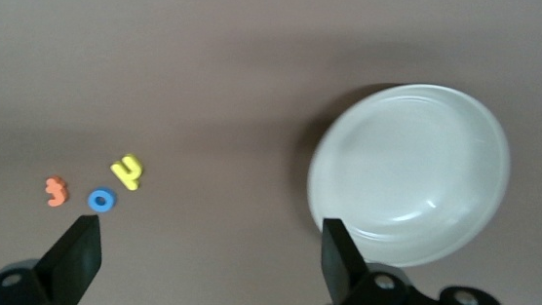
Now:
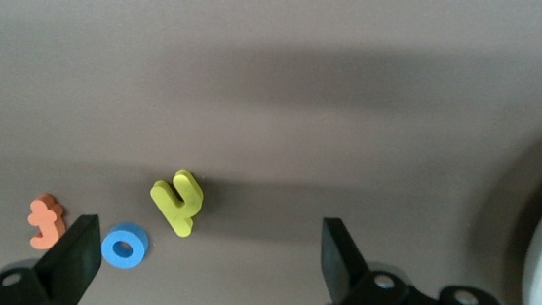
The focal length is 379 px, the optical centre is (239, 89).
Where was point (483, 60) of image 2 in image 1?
[278, 81]
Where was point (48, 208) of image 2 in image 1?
[56, 182]
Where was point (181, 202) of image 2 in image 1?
[129, 171]
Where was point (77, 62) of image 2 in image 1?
[64, 101]
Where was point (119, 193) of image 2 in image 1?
[95, 170]
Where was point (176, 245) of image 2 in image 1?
[131, 195]
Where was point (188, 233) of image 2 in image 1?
[136, 188]
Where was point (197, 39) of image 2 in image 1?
[127, 84]
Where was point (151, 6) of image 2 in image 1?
[101, 69]
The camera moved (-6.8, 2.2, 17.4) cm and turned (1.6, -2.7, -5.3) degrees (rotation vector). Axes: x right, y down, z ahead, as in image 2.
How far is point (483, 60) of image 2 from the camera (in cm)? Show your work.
Same point in image 1: (278, 81)
Lens distortion: small
With the camera's turn undone = (278, 81) rotated by (-1.6, 2.7, 5.3) degrees = (296, 96)
Disparity in x = 296 - 483 = -187 px
Pixels from centre = 296 - 239 = 57 px
Depth = (focal length · move right - pixels from centre · move ahead) / disparity = (379 · (-6.8) - 57 · 17.4) / (-187) = (-2577.2 - 991.8) / (-187) = -3569 / (-187) = 19.1 cm
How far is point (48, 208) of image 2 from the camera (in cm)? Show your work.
Same point in image 1: (56, 182)
Lens distortion: small
With the camera's turn undone = (56, 182) rotated by (-1.6, 2.7, 5.3) degrees = (68, 175)
Disparity in y = 175 - 208 = -33 px
Pixels from centre = 175 - 89 = 86 px
Depth = (focal length · move down - pixels from centre · move ahead) / disparity = (379 · 2.2 - 86 · 17.4) / (-33) = (833.8 - 1496.4) / (-33) = -662.6 / (-33) = 20.1 cm
